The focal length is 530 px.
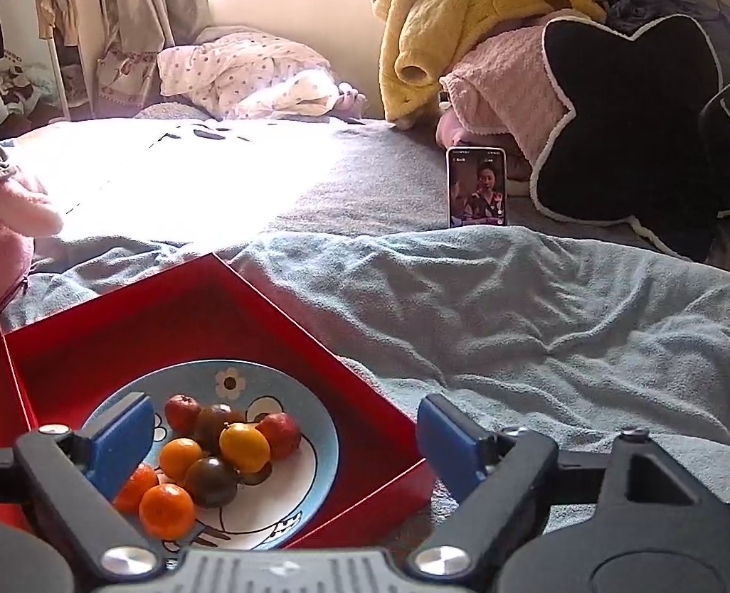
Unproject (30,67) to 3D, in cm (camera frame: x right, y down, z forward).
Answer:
(-153.3, -108.3, 196.8)

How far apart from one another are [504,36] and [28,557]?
42.13 inches

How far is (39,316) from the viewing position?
1.730ft

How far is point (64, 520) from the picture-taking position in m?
0.06

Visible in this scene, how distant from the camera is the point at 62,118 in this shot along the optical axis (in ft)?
6.57

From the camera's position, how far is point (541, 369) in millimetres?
500

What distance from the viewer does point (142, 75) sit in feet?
6.43

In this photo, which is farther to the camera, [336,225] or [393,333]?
[336,225]

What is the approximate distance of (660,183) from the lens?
76.9 centimetres

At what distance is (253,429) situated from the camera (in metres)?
0.37

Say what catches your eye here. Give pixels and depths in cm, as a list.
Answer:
- black star pillow [644, 125]: 77.3 cm
- phone [479, 187]: 67.1 cm

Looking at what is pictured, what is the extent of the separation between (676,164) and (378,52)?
1.51 metres

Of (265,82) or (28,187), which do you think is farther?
(265,82)

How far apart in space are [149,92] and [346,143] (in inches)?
50.55

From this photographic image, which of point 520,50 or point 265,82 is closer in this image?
point 520,50

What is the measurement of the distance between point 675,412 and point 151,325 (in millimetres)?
507

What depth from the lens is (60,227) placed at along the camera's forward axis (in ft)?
1.90

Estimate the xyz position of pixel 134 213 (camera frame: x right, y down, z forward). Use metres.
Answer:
(-0.394, -0.143, 0.847)
